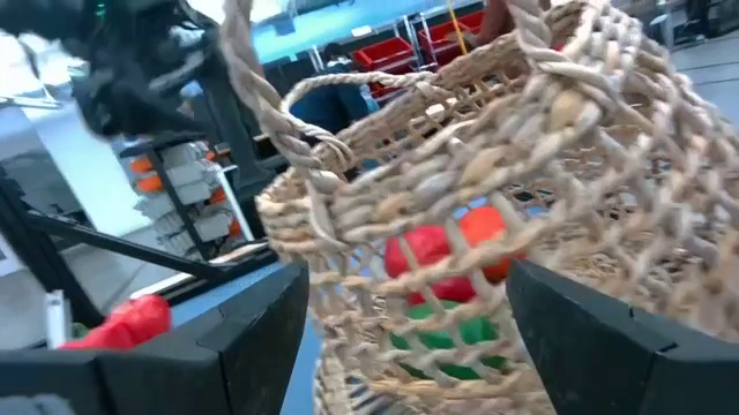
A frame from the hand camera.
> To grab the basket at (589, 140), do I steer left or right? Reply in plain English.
With respect to the fingers, the basket at (589, 140) is located on the right.
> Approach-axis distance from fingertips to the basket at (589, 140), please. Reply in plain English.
The fingertips would draw level with the basket at (589, 140) after a forward move of 5 centimetres.
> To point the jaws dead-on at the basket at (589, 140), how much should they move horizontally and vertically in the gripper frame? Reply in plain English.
Aligning the claw with the basket at (589, 140) in gripper coordinates takes 7 centimetres right and 3 centimetres up.
